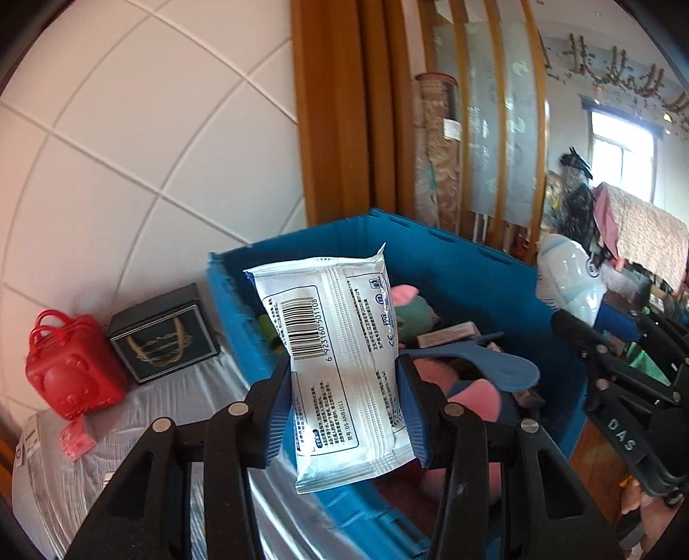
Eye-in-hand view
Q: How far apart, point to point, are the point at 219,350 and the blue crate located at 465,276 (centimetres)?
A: They're about 61.4 centimetres apart.
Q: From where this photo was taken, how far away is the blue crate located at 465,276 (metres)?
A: It's about 0.443 metres away.
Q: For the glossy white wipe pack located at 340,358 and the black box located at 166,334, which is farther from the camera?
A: I'd go with the black box.
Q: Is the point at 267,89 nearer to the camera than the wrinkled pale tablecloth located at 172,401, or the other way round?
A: That would be the wrinkled pale tablecloth located at 172,401.
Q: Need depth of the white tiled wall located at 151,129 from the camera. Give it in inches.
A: Roughly 17.7 inches from the viewpoint.
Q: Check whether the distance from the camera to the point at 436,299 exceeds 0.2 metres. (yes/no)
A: yes
